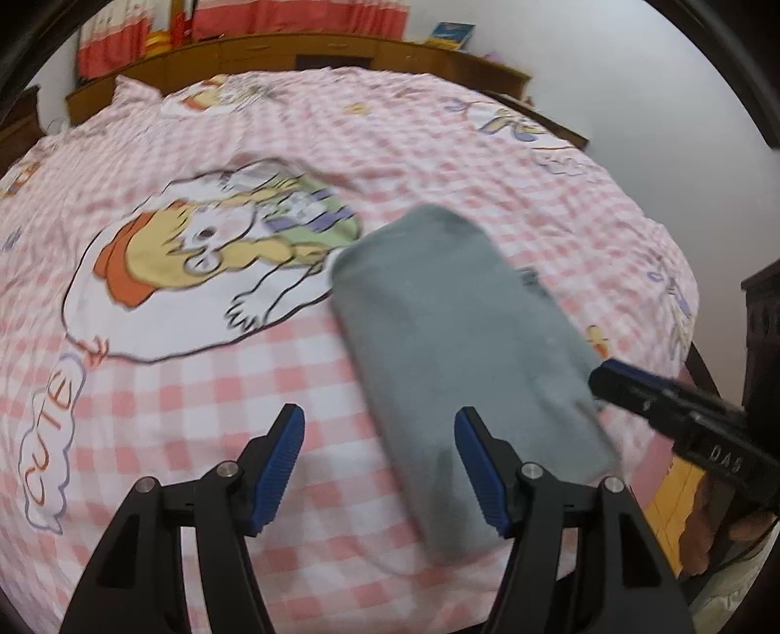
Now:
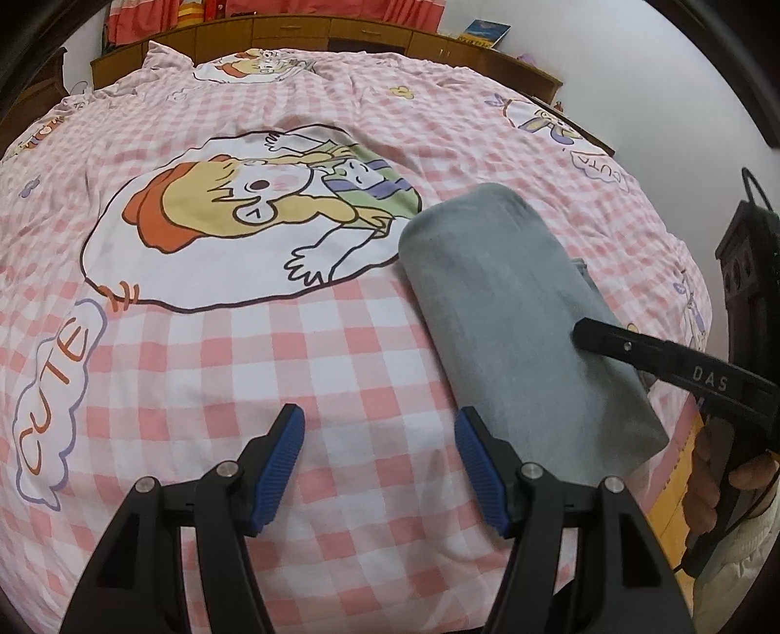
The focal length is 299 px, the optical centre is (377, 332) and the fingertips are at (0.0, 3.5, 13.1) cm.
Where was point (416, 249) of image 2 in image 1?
[342, 285]
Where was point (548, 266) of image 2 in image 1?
[488, 282]
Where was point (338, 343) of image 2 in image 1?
[269, 382]
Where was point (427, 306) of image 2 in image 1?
[355, 338]
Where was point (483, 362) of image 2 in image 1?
[400, 394]
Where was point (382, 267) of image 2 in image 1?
[314, 304]
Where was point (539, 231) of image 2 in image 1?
[479, 246]
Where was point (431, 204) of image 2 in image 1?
[372, 229]
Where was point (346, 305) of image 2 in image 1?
[278, 346]
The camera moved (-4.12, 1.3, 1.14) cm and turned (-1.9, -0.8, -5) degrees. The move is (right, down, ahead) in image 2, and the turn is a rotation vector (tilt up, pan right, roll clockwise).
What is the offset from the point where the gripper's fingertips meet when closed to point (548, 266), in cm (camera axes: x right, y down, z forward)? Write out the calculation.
Same point in image 1: (488, 282)
Lens distortion: too large to triangulate
Estimated depth ≈ 17.8 cm
Right of the camera ≈ 11.8 cm
Down from the camera ≈ -4.6 cm
From the fingertips = (right, down, depth) - fingertips = (11.8, -4.6, 17.8) - (0.0, 3.5, 13.1) = (11.8, -8.1, 4.7) cm
Between the fingers? no
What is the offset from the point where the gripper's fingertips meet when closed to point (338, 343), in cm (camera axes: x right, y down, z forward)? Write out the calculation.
Same point in image 1: (269, 382)
Lens distortion: too large to triangulate
Estimated depth ≈ 15.1 cm
Right of the camera = (x - centre x) × depth / focal length = (338 - 377) × 15.1 / 299 = -2.0 cm
Down from the camera = (y - centre y) × depth / focal length = (343 - 332) × 15.1 / 299 = 0.6 cm
From the fingertips = (right, down, depth) - fingertips = (-2.0, 0.6, 15.1) - (0.0, 3.5, 13.1) = (-2.0, -2.9, 2.0) cm
Between the fingers? no
